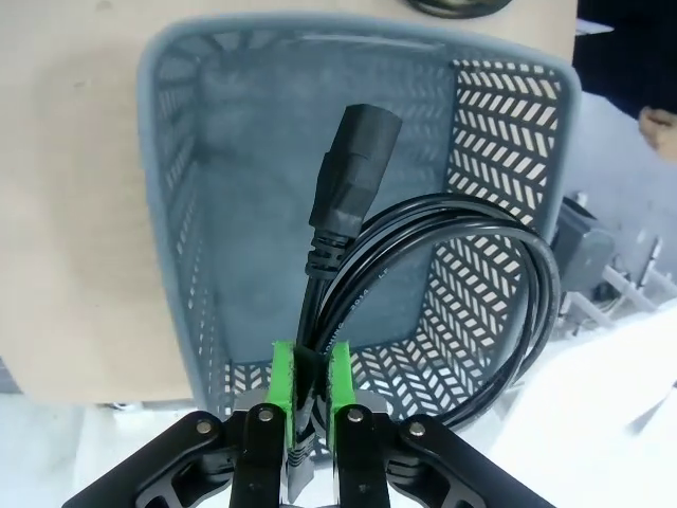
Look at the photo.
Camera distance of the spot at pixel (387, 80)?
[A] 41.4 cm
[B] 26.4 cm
[B] 26.4 cm

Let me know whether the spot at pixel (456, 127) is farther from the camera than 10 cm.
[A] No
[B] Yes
[B] Yes

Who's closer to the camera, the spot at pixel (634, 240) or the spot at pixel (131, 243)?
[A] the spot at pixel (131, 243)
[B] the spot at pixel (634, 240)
[A] the spot at pixel (131, 243)

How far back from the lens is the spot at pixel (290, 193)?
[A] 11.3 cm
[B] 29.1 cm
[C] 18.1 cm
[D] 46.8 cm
[B] 29.1 cm

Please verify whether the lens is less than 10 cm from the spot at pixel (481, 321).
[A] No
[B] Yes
[A] No

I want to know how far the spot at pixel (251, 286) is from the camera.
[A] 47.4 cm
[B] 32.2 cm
[B] 32.2 cm

